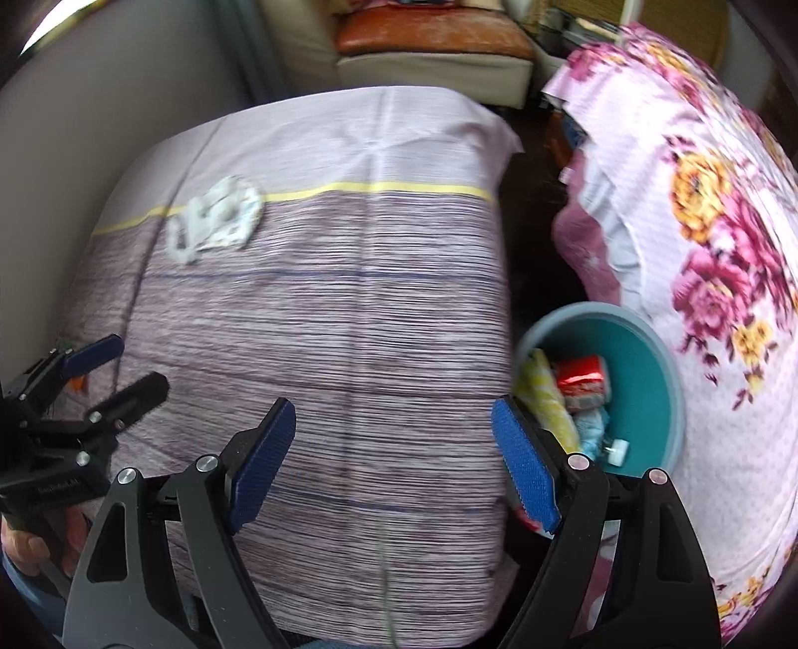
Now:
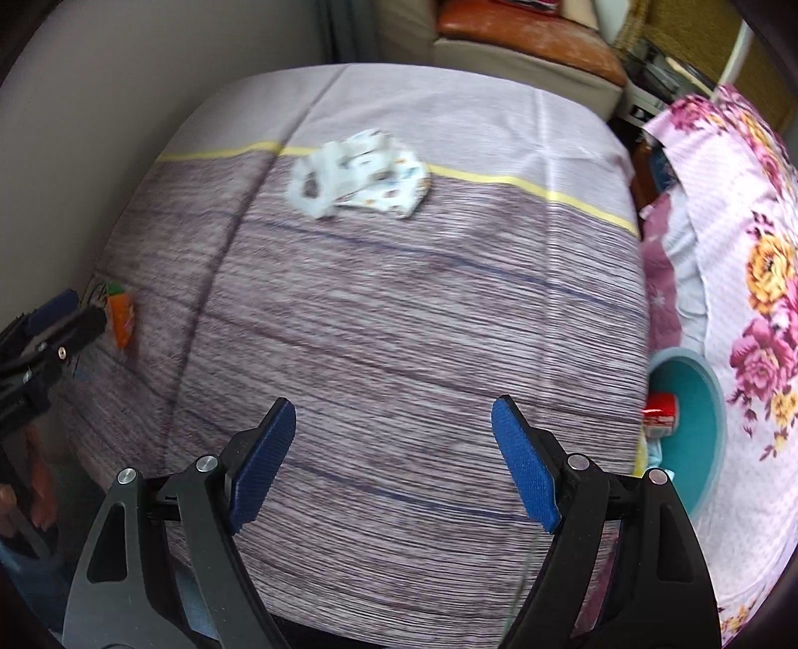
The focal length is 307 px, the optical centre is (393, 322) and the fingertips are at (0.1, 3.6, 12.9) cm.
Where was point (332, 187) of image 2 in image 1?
[194, 237]
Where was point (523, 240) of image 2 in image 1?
[338, 239]
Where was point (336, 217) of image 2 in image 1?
[198, 260]
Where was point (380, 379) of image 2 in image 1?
[224, 383]
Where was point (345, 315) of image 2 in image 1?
[201, 337]
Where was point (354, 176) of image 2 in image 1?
[208, 222]
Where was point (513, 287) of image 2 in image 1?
[327, 284]
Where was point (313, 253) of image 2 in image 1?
[184, 293]
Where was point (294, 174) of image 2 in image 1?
[170, 232]
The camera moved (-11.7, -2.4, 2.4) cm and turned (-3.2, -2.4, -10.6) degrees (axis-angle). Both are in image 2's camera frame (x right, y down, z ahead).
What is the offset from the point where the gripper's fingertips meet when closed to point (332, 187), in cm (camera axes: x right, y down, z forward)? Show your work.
Match in image 1: (194, 237)
Lens distortion: too large to triangulate
Depth ≈ 22.7 cm
Right of the camera ≈ -4.9 cm
Down from the camera ≈ -10.8 cm
From the fingertips = (right, down, depth) − fingertips = (-4.9, -10.8, 22.7) − (0.1, 3.6, 12.9) = (-5.0, -14.4, 9.8) cm
Would the fingertips close on that exact spot? no
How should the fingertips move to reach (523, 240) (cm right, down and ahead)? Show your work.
Match in image 1: (338, 239)
Lens distortion: too large to triangulate
Depth ≈ 21.1 cm
Right of the camera ≈ 9.8 cm
Down from the camera ≈ -6.1 cm
From the fingertips = (right, down, depth) − fingertips = (9.8, -6.1, 21.1) − (0.1, 3.6, 12.9) = (9.7, -9.7, 8.2) cm
Would the fingertips close on that exact spot? no
